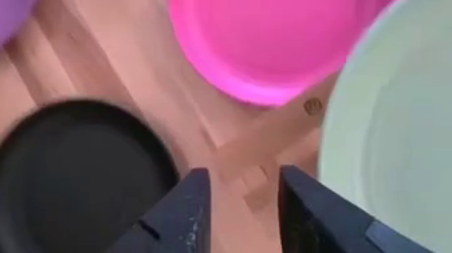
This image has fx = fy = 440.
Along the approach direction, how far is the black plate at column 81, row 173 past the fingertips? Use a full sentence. Looking down the gripper's axis, the fingertips are behind the black plate at column 81, row 173 by 0.269 m.
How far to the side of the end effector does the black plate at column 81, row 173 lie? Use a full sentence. The lateral shift required before the jaws line up with the black plate at column 81, row 173 is 0.128 m to the left.
